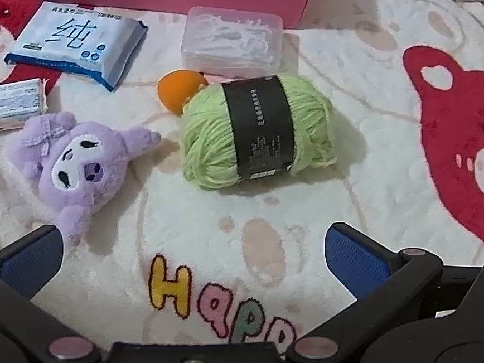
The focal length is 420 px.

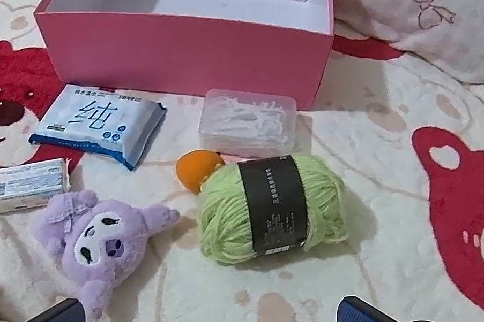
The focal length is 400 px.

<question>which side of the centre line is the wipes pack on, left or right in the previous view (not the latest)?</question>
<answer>left</answer>
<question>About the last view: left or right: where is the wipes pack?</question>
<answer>left</answer>
